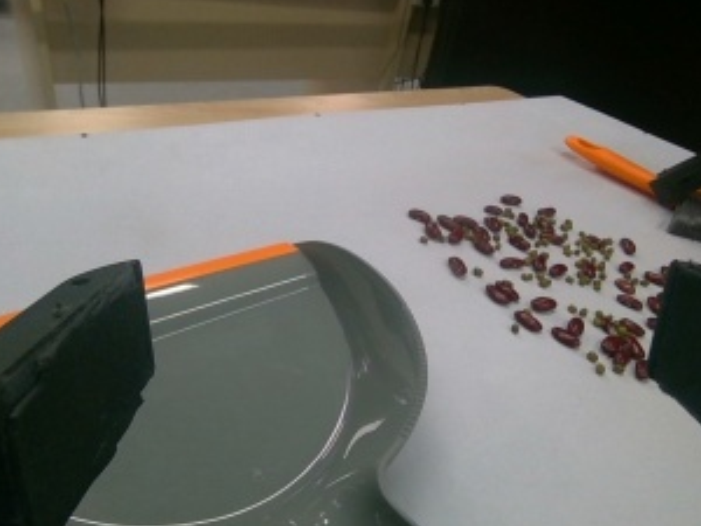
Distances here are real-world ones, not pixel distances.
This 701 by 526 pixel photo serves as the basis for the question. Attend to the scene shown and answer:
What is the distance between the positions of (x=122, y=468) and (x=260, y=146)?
280 mm

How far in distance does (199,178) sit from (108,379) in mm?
279

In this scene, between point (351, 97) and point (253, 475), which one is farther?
point (351, 97)

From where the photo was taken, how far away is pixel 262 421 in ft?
0.619

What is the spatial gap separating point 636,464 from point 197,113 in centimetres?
43.2

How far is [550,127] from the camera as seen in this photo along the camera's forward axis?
0.574 metres

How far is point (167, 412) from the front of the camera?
18.2cm

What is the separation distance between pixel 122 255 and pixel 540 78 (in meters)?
1.127

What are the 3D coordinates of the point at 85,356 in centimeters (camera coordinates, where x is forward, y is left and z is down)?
(6.8, 3.6, 1.3)

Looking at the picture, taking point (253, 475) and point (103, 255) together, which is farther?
point (103, 255)

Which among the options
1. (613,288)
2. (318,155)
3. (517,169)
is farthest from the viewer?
(517,169)

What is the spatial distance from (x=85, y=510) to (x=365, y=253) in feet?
0.619

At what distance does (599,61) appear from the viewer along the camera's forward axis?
3.296ft

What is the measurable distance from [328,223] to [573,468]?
0.188 m

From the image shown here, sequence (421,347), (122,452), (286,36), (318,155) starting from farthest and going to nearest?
(286,36)
(318,155)
(421,347)
(122,452)

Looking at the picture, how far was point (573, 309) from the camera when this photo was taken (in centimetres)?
28.1

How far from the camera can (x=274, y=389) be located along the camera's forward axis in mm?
202

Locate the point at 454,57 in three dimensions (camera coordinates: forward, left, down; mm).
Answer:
(1435, -292, -579)

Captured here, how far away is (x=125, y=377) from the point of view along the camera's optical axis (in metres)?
0.077

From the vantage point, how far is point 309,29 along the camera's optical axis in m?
1.599

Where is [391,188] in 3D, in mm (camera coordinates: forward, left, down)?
(372, -30, -54)

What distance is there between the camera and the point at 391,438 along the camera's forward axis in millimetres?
158

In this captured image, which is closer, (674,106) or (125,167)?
(125,167)
